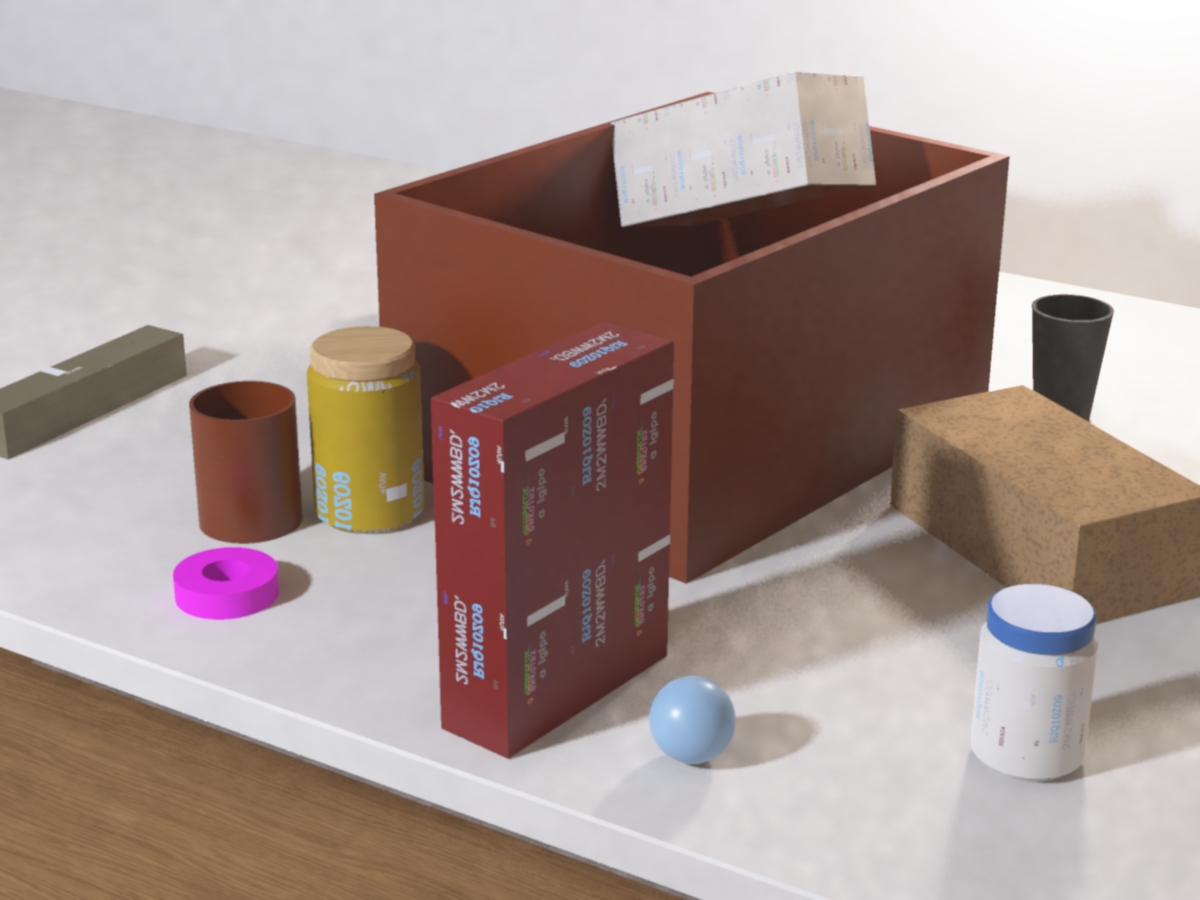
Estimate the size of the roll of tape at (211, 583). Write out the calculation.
Physical size ≈ 7.0 cm
Endpoints: (173, 583), (278, 583)
Size in pixels = 278 - 173 = 105 px
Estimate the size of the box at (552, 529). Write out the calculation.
Physical size ≈ 23.4 cm
Endpoints: (552, 344), (552, 729)
Size in pixels = 729 - 344 = 385 px
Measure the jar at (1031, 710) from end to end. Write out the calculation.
Physical size ≈ 11.4 cm
Endpoints: (1025, 780), (1044, 585)
Size in pixels = sqrt((1044 - 1025)^2 + (780 - 585)^2) = 196 px
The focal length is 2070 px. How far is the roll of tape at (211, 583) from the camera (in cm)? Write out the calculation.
Distance = focal length * physical size / size in pixels = 2070 * 7.0 / 105 = 138.0 cm
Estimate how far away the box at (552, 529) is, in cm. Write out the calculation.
Distance = focal length * physical size / size in pixels = 2070 * 23.4 / 385 = 125.8 cm
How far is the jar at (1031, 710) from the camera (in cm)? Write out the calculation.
Distance = focal length * physical size / size in pixels = 2070 * 11.4 / 196 = 120.4 cm
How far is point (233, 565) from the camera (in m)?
1.43
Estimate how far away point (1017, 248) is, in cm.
201.7
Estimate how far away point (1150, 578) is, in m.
1.39
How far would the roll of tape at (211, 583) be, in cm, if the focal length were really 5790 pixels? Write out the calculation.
Distance = focal length * physical size / size in pixels = 5790 * 7.0 / 105 = 386.0 cm
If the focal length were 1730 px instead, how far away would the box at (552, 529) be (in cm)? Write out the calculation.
Distance = focal length * physical size / size in pixels = 1730 * 23.4 / 385 = 105.1 cm
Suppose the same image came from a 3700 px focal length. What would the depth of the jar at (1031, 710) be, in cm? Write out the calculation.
Distance = focal length * physical size / size in pixels = 3700 * 11.4 / 196 = 215.2 cm
